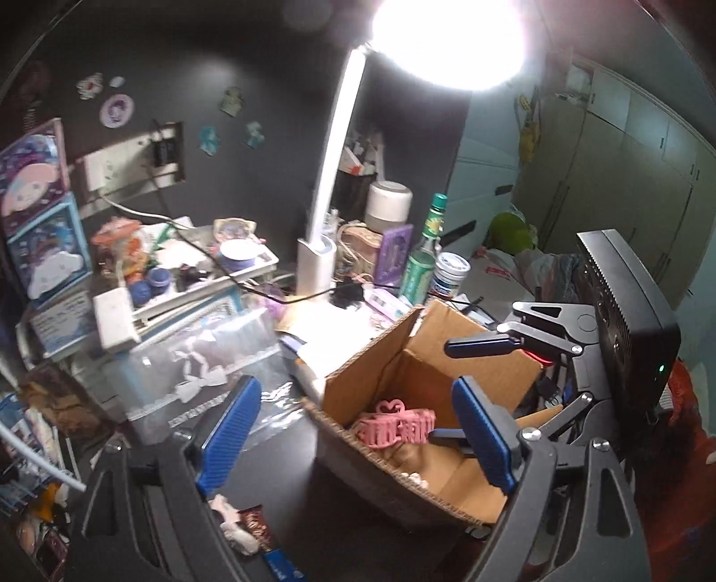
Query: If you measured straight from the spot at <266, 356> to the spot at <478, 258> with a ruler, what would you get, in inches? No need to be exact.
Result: 43 in.
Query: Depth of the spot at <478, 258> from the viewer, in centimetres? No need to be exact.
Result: 115 cm.
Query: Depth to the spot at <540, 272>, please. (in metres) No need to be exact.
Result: 1.05 m.
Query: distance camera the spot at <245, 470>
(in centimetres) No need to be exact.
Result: 27 cm.
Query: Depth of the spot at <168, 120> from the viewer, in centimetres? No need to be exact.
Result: 26 cm.
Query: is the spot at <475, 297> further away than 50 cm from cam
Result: Yes.
